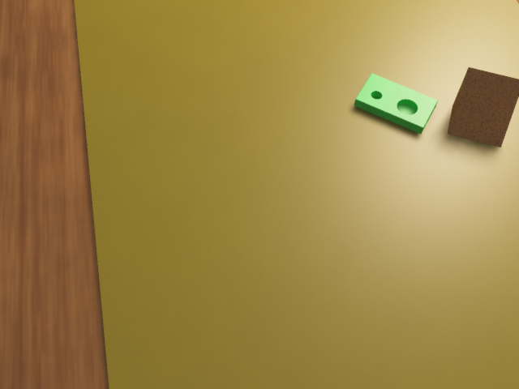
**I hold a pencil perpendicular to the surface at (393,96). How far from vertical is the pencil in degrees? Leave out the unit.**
0

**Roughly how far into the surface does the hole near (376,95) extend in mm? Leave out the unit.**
7

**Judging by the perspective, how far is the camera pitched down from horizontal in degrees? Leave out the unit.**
56

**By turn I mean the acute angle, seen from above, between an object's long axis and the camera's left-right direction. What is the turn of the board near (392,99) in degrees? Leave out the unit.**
28

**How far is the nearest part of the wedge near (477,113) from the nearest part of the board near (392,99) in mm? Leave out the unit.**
14

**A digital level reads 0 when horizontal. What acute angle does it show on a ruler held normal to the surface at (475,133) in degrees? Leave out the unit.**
35

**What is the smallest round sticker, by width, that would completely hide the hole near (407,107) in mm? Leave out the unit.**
19

